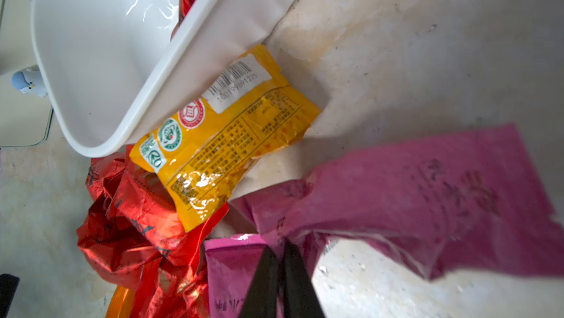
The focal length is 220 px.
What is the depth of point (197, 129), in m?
0.10
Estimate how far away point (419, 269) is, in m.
0.11
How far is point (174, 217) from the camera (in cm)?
13.1
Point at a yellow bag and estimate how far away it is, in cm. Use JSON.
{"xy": [250, 116], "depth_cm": 10.7}
